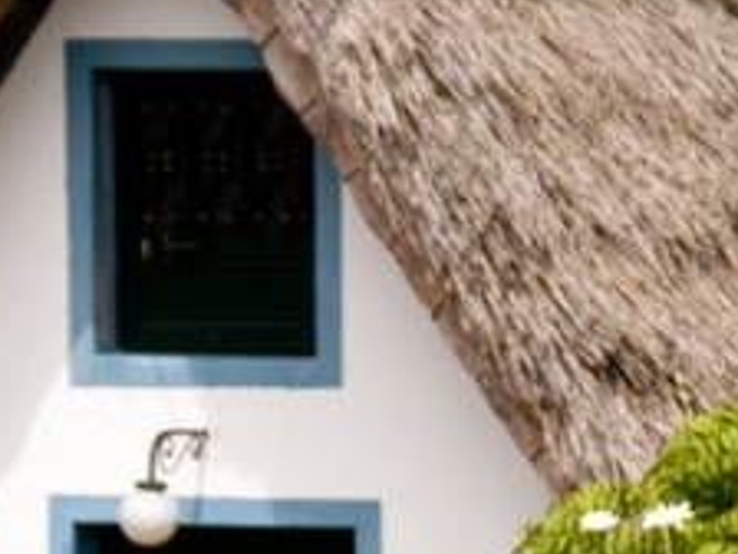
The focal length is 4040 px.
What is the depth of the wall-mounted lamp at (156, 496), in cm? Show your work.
Edges: (181, 426), (139, 548)
Real span: about 42.3 cm
Span in pixels = sqrt((181 - 139)^2 + (548 - 426)^2) = 129 px
Distance from the camera = focal length * real span / span in pixels = 4040 * 42.3 / 129 = 1324.7 cm
